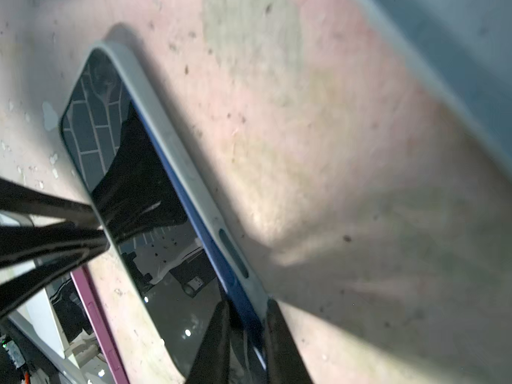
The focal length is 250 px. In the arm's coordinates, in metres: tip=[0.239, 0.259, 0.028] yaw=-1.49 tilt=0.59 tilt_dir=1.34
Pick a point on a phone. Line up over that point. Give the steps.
Phone: at (154, 204)
Where the gripper would land: (242, 313)
Gap right in the picture ≈ -0.049 m
Gap up in the picture ≈ 0.028 m
Picture right, in the arm's axes = (cos(yaw), sin(yaw)) = (cos(-1.49), sin(-1.49)) = (0.081, -0.997)
Picture up, in the arm's axes = (-sin(yaw), cos(yaw)) = (0.997, 0.081)
Move = gap right × picture right + gap up × picture up = -0.049 × (0.081, -0.997) + 0.028 × (0.997, 0.081) = (0.024, 0.051) m
Target = tip + move = (0.239, 0.259) + (0.024, 0.051) = (0.263, 0.310) m
Length of the move = √(0.024² + 0.051²) = 0.056 m
Lined up before moving (within 0.02 m)? 0.056 ≥ 0.02, so no
